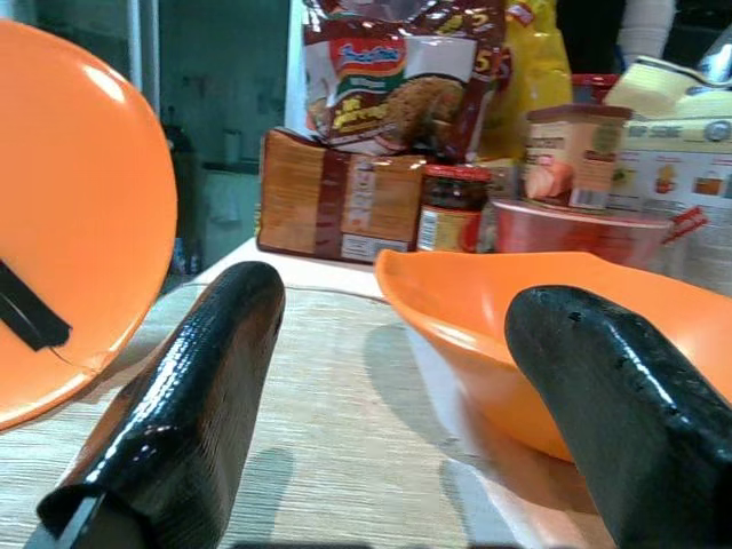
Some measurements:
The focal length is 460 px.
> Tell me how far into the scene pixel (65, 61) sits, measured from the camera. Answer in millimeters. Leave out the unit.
255
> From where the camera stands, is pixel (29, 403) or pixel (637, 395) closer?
pixel (637, 395)
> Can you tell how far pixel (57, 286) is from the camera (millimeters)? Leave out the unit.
202
